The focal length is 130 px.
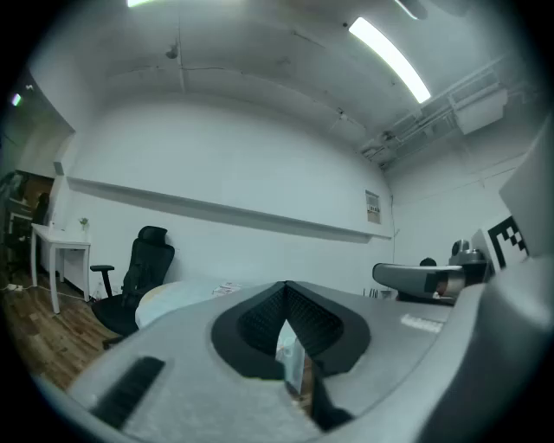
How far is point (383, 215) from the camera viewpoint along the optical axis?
2.003m

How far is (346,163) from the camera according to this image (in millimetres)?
1875

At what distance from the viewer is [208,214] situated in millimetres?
1247

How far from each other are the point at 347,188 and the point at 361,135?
100.0cm

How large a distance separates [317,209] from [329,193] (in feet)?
1.066

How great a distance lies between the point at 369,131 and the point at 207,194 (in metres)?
2.509

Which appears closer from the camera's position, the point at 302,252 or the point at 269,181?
the point at 269,181

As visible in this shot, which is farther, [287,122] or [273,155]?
[287,122]

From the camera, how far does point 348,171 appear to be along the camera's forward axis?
1.850m

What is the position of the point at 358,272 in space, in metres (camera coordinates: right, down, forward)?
(1.256, 0.812, 1.785)

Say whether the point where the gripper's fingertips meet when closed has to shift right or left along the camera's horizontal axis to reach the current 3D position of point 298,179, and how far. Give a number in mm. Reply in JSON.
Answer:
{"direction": "right", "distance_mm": 224}

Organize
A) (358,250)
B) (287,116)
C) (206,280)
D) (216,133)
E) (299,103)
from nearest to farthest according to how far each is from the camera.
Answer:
(206,280) → (216,133) → (299,103) → (287,116) → (358,250)

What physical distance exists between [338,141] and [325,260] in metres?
1.934

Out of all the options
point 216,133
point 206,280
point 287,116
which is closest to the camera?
point 206,280

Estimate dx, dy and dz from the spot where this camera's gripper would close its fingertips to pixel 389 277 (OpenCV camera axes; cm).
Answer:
(11.7, 1.1, 0.5)

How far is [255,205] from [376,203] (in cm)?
208.8

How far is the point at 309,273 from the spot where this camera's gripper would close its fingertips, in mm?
1560

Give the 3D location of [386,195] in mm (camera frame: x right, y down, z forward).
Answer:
(2174, -512, 2175)

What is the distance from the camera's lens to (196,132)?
1.171 meters

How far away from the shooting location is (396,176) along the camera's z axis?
2042mm

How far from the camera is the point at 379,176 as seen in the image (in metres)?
2.210

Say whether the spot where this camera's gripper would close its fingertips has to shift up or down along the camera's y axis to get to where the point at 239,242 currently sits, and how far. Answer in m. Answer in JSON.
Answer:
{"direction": "down", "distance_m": 0.177}

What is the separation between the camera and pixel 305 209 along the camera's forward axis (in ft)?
4.790

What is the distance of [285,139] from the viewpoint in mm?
1544

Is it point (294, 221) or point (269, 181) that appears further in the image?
point (294, 221)

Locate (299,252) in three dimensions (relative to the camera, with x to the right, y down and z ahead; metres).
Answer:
(0.253, 0.378, 1.512)

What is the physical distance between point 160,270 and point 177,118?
1701 mm
